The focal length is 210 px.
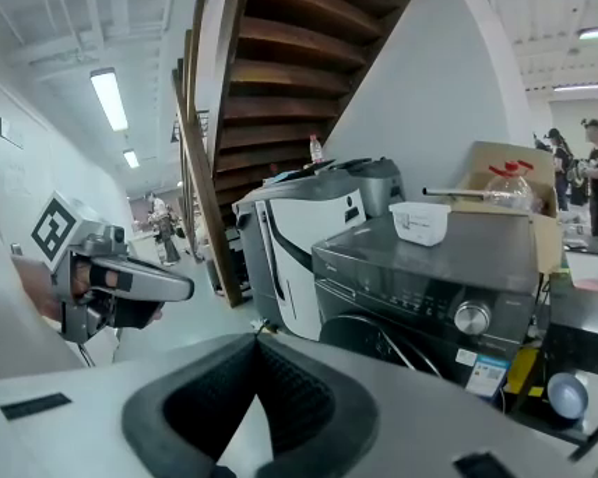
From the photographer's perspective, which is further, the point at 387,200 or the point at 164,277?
the point at 387,200

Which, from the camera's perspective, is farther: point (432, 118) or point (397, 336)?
point (432, 118)

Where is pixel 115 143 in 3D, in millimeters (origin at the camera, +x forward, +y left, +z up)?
(2648, 3173, 1721)

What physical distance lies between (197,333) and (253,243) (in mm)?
1111

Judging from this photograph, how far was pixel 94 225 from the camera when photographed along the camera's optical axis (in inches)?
6.14

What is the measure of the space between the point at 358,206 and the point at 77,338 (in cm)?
116.3

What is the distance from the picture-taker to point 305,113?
5.535 ft

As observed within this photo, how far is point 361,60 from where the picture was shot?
1407 millimetres

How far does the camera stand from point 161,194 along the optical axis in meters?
3.720

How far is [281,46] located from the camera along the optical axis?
1045mm

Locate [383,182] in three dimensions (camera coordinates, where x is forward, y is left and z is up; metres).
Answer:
(1.440, -0.599, 0.390)

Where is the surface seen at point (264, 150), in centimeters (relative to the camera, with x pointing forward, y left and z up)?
(200.1, 32.6, 89.7)

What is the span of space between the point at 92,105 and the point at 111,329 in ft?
8.513

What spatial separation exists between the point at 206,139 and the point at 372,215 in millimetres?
1558

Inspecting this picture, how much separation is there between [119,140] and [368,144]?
153.15 inches

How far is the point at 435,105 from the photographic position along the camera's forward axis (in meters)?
1.331

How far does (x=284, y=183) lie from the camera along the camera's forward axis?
3.334 ft

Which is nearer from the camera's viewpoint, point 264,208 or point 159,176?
point 264,208

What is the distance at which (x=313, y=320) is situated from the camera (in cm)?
105.1

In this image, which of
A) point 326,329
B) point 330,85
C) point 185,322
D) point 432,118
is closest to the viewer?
point 326,329

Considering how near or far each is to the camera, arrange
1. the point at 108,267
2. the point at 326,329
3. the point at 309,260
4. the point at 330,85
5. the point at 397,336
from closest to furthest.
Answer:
the point at 108,267 → the point at 397,336 → the point at 326,329 → the point at 309,260 → the point at 330,85

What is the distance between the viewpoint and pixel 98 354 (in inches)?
39.60

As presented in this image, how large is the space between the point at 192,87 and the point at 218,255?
148.6 centimetres
